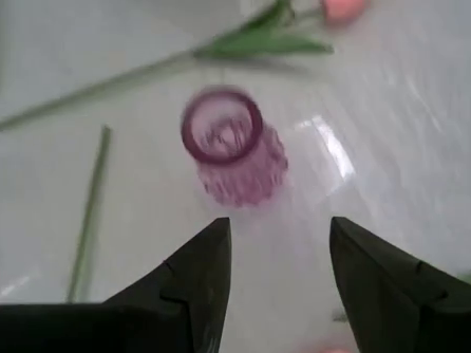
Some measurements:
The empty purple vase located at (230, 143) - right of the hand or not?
no
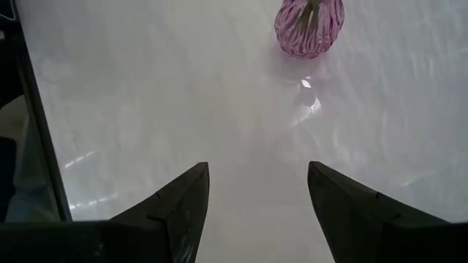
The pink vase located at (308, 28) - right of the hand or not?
yes
